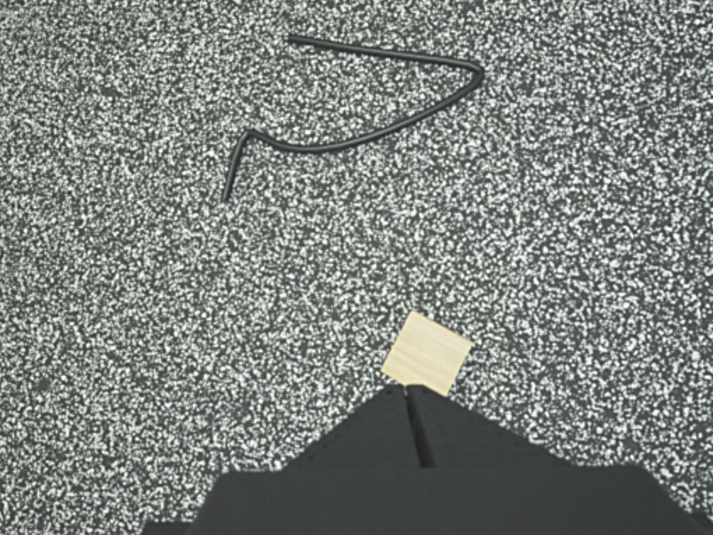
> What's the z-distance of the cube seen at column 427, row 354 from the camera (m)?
0.266 m
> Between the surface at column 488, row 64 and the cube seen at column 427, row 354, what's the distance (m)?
0.196 m
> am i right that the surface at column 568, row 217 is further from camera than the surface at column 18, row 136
no
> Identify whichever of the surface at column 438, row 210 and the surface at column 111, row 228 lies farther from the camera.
the surface at column 111, row 228
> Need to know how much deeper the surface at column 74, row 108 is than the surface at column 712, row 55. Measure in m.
0.100 m
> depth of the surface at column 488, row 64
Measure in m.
0.316 m
